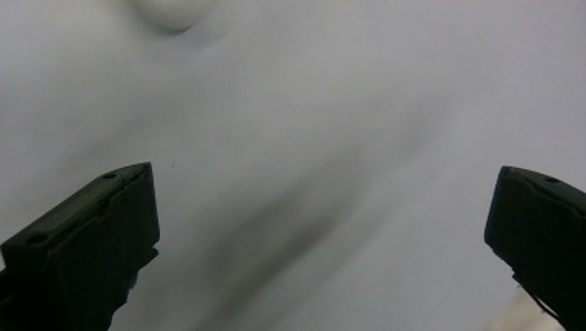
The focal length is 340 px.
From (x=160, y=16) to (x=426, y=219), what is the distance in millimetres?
142

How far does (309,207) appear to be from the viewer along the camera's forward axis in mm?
144

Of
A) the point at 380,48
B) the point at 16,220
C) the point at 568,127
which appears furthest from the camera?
the point at 568,127

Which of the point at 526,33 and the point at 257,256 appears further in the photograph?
the point at 526,33

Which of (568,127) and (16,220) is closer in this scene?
(16,220)

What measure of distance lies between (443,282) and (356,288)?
44mm

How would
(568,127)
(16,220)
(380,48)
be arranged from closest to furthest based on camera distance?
(16,220), (380,48), (568,127)

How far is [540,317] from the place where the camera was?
0.559 feet

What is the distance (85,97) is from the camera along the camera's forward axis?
12.6 centimetres

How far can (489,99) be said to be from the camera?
0.16 m

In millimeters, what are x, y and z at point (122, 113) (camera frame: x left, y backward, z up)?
(66, -128, 20)

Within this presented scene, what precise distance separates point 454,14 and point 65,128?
0.17m

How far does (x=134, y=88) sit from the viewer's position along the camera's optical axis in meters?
0.13

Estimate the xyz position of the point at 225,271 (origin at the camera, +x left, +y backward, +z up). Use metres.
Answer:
(0.028, -0.137, -0.044)

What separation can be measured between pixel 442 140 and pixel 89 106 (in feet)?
0.49

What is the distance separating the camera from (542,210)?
73 millimetres

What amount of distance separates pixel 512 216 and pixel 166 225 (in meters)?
0.12

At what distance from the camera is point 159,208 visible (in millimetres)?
131

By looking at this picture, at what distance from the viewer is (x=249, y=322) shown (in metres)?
0.14

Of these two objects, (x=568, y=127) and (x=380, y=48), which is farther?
(x=568, y=127)

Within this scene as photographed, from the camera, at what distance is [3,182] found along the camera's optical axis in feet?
0.39

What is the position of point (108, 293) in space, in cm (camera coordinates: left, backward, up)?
(3.8, -6.8, -2.6)

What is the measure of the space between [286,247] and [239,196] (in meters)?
0.03
